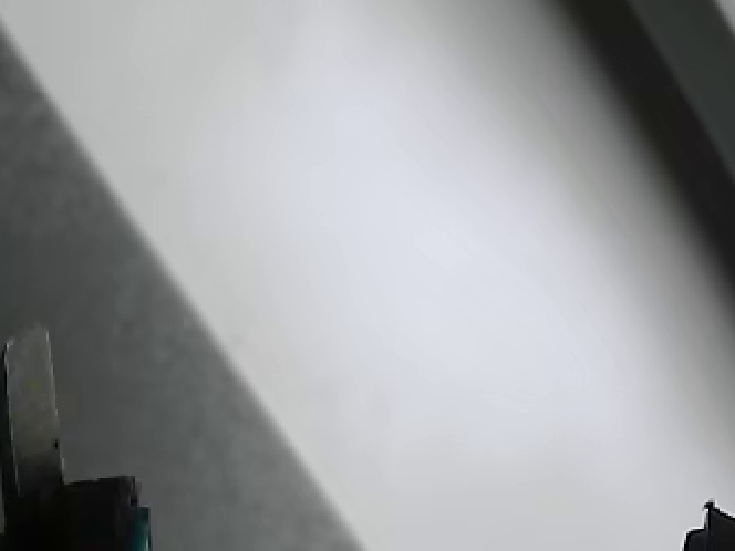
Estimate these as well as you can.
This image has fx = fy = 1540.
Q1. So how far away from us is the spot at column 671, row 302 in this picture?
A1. approx. 276 mm

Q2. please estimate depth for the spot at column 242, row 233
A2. approx. 258 mm

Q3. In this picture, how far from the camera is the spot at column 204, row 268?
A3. approx. 257 mm

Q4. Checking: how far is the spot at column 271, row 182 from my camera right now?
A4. approx. 258 mm

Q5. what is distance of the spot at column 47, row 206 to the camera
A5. approx. 250 mm

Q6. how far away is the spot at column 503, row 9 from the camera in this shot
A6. approx. 262 mm

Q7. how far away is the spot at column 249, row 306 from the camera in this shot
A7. approx. 259 mm

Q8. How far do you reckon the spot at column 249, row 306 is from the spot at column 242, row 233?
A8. approx. 12 mm

